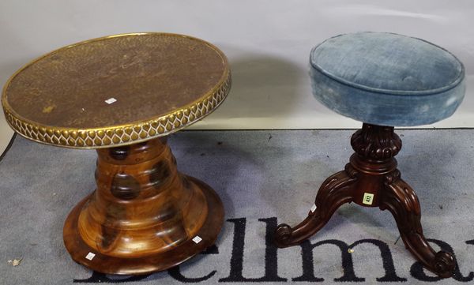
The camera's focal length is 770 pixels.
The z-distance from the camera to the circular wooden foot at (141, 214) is 191.8 centimeters.
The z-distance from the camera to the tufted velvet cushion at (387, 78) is 161.9 centimeters.
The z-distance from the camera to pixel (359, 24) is 226.5 centimeters.
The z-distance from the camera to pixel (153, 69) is 181.9 centimeters.
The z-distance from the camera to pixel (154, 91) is 171.6 centimeters.
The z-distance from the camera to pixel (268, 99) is 243.9 centimeters.
